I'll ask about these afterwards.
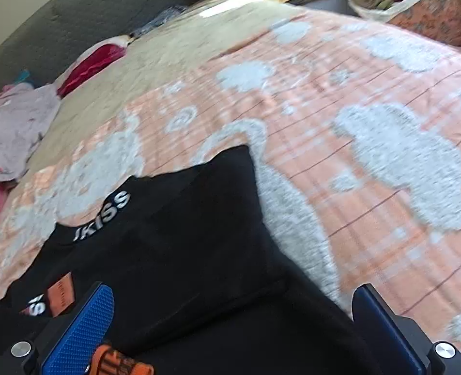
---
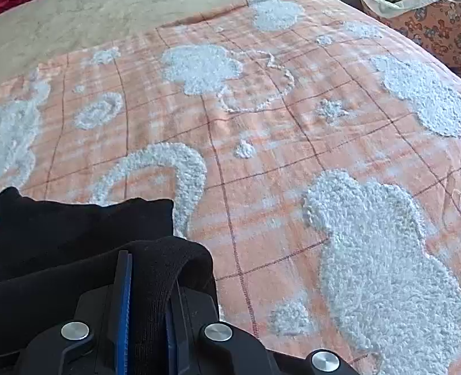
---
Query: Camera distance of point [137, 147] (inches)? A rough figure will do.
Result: Roughly 12 inches.
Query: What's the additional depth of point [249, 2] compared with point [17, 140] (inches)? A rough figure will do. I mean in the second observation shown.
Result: Roughly 7 inches.
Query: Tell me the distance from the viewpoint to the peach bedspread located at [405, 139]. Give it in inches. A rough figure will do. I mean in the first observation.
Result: The depth is 9 inches.
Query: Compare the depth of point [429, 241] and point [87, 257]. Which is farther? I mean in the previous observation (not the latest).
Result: The farther one is point [87, 257].
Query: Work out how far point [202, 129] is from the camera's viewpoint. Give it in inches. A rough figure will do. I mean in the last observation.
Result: I'd say 12 inches.
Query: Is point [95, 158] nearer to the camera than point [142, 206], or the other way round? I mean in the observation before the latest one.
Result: That's point [142, 206].
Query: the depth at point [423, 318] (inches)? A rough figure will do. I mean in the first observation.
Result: About 5 inches from the camera.
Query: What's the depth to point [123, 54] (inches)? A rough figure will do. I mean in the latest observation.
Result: 19 inches.
